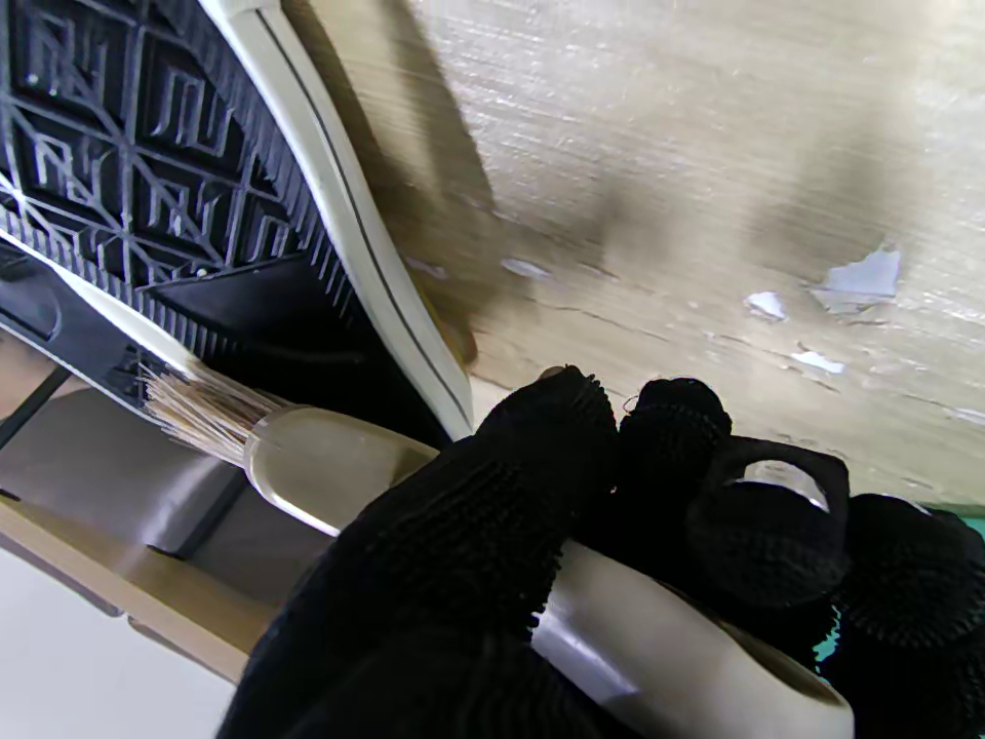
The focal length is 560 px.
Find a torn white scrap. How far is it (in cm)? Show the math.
Position in the image: (859, 285)
Opposite edges: (821, 303), (899, 266)
Size in the image = sqrt((899 - 821)^2 + (303 - 266)^2) = 86 px
Actual size ≈ 1.8 cm
Depth = focal length * actual size / size in the image = 560 * 1.8 / 86 = 11.7 cm
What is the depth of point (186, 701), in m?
0.467
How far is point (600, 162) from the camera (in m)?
0.124
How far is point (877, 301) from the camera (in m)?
0.124
